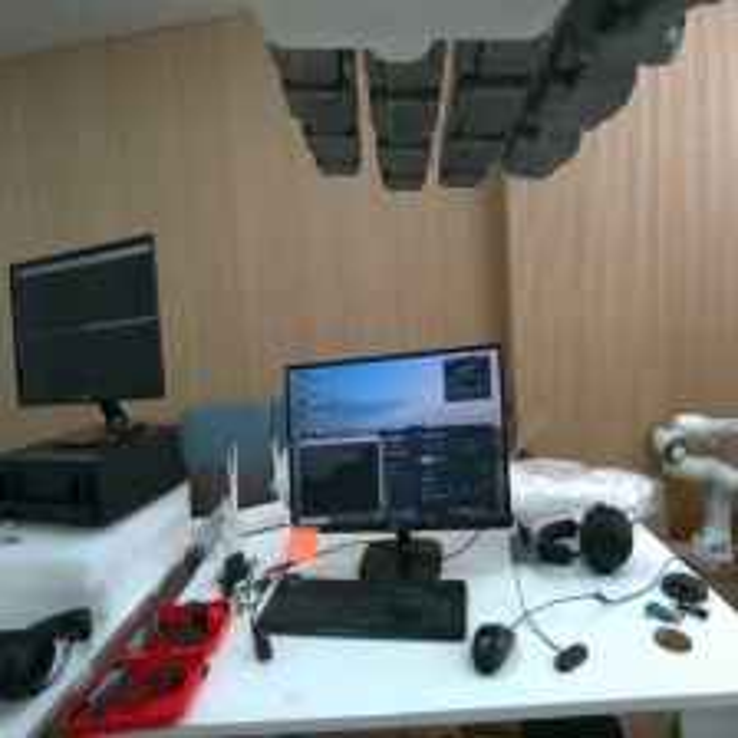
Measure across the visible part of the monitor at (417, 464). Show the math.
True size ≈ 52.8 cm
Endpoints: (293, 471), (506, 460)
Size in pixels = √((506 - 293)² + (471 - 460)²) = 213 px
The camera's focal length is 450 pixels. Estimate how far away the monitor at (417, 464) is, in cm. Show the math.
Depth = focal length × true size / size in pixels = 450 × 52.8 / 213 = 111.5 cm
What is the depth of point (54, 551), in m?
1.05
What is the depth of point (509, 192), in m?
2.46
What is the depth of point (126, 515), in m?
1.17
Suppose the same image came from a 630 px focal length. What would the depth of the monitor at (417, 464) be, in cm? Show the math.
Depth = focal length × true size / size in pixels = 630 × 52.8 / 213 = 156.2 cm
